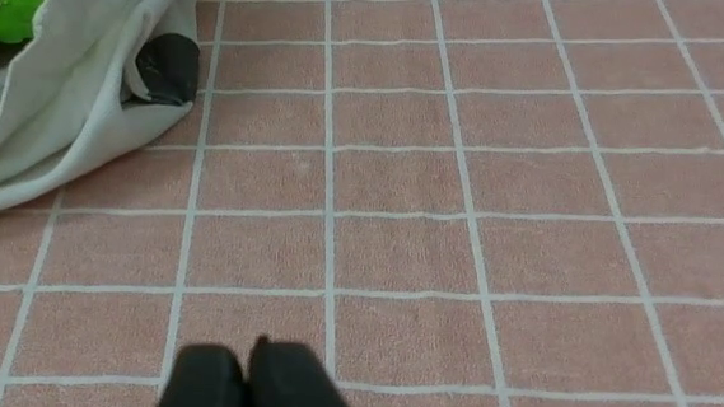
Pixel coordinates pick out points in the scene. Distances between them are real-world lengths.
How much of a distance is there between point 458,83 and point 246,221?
123 mm

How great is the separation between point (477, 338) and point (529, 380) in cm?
2.0

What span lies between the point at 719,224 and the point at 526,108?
0.085 m

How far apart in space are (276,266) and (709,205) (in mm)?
150

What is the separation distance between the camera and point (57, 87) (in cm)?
38.5

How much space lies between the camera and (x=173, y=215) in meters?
0.388

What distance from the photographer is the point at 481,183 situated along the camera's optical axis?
41.6cm

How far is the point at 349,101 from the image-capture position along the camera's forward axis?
0.451m

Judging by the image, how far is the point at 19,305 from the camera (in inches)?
13.67

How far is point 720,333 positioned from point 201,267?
156 millimetres

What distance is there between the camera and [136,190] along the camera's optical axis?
1.301 ft

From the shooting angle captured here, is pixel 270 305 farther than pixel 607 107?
No

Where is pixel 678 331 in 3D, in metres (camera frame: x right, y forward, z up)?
(0.092, 0.363, -0.037)

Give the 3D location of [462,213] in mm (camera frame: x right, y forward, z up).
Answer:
(34, 403, -3)

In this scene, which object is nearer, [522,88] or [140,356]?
[140,356]

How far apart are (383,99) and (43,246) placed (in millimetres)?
151

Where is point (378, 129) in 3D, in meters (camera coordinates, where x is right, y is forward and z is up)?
(0.006, 0.439, 0.028)

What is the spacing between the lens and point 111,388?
325 mm

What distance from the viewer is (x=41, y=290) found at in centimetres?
35.3

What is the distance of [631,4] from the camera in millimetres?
528

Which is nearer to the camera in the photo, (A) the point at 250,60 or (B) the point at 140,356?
(B) the point at 140,356
